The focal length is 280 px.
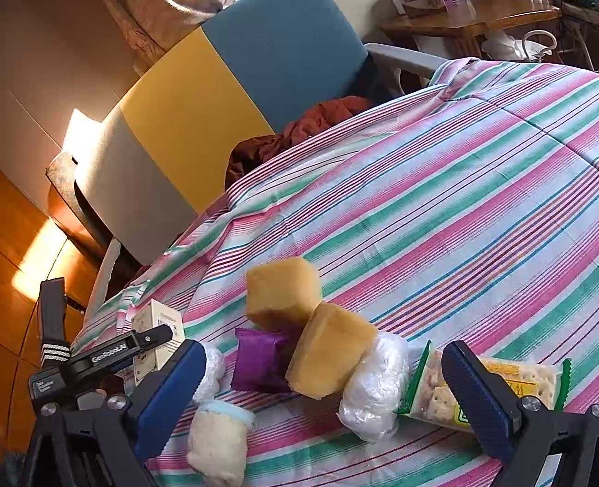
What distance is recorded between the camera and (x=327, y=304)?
17.9 cm

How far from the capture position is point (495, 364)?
5.01 inches

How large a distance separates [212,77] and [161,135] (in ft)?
0.790

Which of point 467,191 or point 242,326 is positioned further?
point 242,326

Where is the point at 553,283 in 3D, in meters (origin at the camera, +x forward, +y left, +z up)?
(0.141, -0.181, -0.026)

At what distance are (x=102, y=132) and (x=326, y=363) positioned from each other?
103.2 cm

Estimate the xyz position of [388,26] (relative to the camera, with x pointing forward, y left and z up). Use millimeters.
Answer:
(741, -288, 769)

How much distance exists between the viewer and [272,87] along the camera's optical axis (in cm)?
71.7

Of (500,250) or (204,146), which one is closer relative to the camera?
(500,250)

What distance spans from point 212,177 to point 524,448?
91.4cm

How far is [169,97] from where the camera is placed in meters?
0.713

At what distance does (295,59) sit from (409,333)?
76.7cm

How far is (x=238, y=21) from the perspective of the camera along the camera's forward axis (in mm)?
618

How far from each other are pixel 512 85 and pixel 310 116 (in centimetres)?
39.0

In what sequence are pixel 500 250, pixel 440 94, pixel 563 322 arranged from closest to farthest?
pixel 563 322 → pixel 500 250 → pixel 440 94

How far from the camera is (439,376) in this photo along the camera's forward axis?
0.468 feet

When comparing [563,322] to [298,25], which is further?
[298,25]

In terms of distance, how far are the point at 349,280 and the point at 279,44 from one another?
2.382 ft

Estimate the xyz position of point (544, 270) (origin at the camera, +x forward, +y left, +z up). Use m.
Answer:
(0.151, -0.180, -0.017)

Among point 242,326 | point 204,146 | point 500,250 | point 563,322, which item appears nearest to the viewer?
point 563,322

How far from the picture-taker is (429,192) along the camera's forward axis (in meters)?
0.256

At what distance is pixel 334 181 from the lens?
343 millimetres

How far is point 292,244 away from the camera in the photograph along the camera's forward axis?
0.314 metres
